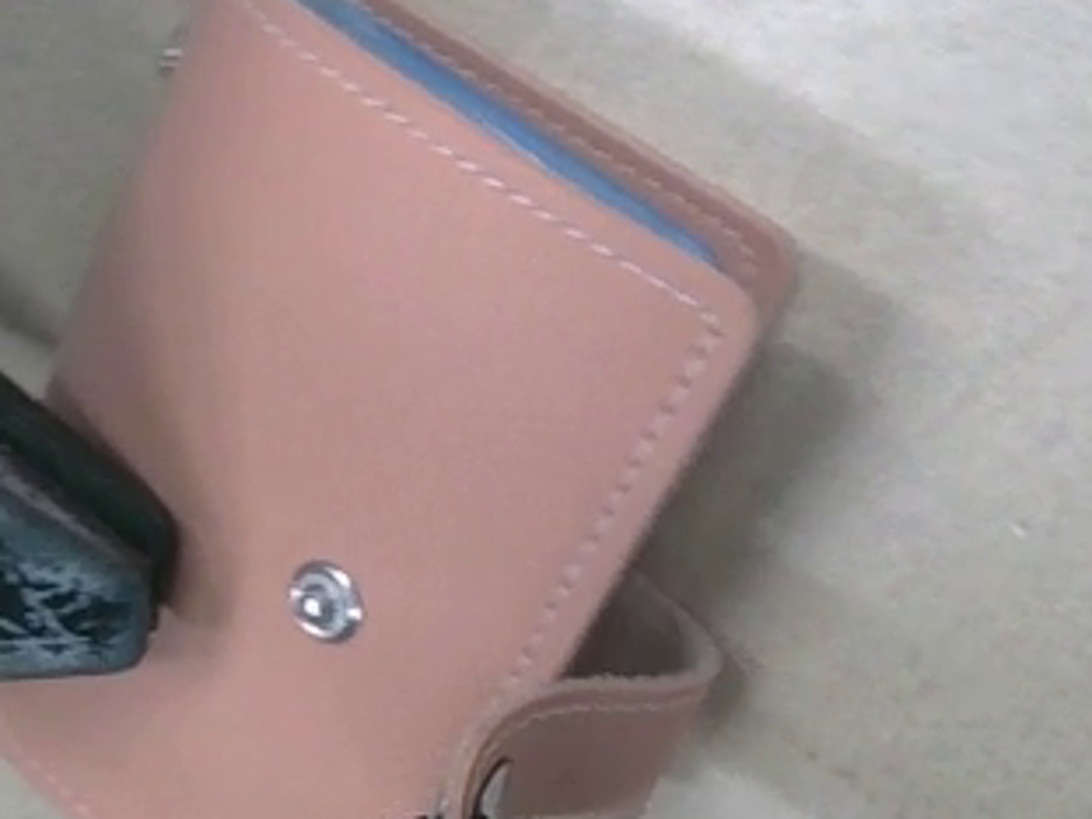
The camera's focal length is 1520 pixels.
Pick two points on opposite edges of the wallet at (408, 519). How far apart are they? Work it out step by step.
Physical span ≈ 8.1 cm
Edges: (52, 378), (709, 639)
Span in pixels = √((709 − 52)² + (639 − 378)²) = 707 px
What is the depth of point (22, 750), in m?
0.192
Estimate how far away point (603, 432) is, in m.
0.142
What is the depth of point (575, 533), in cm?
14.6
